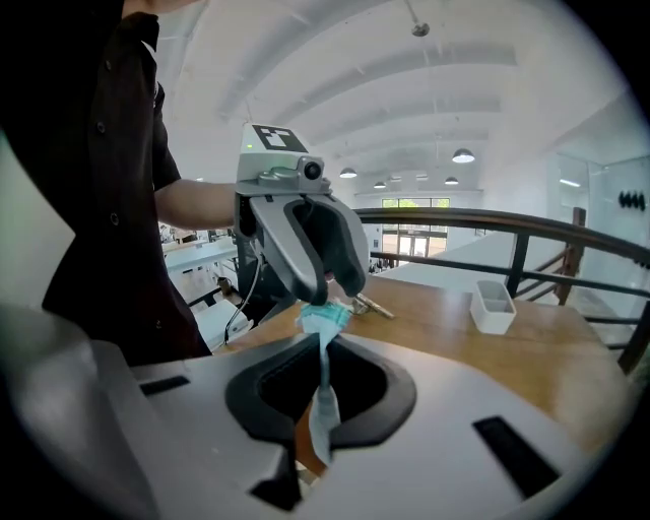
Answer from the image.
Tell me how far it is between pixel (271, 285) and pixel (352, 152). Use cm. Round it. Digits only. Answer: 544
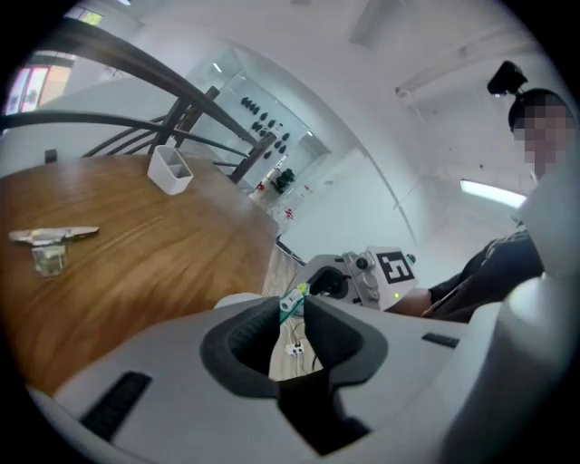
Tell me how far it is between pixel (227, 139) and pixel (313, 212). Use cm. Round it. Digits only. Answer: 317
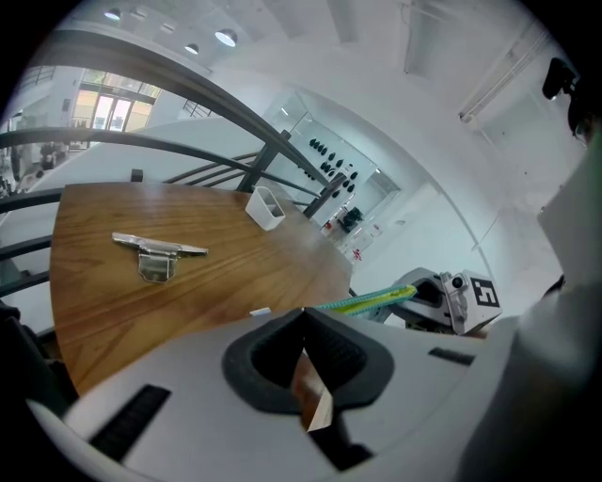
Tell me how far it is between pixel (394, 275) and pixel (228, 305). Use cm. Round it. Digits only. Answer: 228
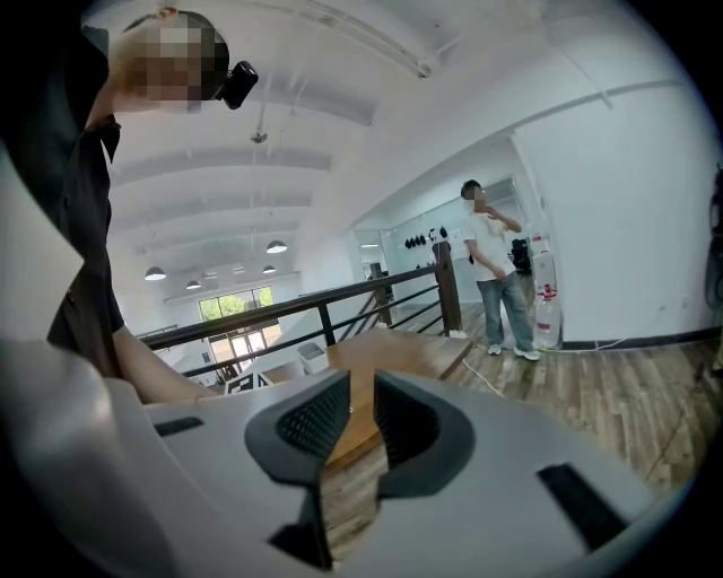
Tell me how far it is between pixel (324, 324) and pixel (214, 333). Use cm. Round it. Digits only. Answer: 62
